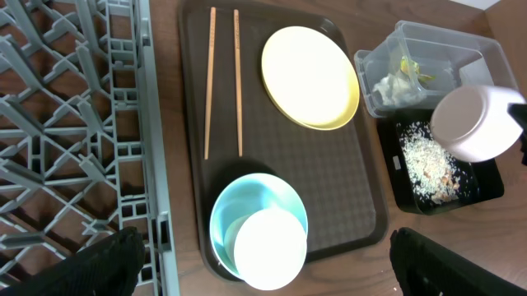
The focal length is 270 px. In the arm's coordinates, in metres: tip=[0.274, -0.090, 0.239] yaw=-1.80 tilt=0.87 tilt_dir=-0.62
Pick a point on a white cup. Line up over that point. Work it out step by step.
White cup: at (266, 248)
Spot straight below the gripper: (177, 239)
Gap right in the picture ~ 0.072 m
Gap up in the picture ~ -0.007 m
Picture right, in the arm's axes = (cos(yaw), sin(yaw)) = (cos(-1.80), sin(-1.80)) = (-0.227, -0.974)
Picture up, in the arm's axes = (-sin(yaw), cos(yaw)) = (0.974, -0.227)
Move = gap right * picture right + gap up * picture up = 0.072 * (-0.227, -0.974) + (-0.007) * (0.974, -0.227) = (-0.023, -0.069) m
New position = tip + move = (0.274, -0.090) + (-0.023, -0.069) = (0.251, -0.159) m
Distance to move = sqrt((-0.023)**2 + (-0.069)**2) = 0.073 m
Lined up before the move (within 0.02 m)? 0.073 >= 0.02, so no
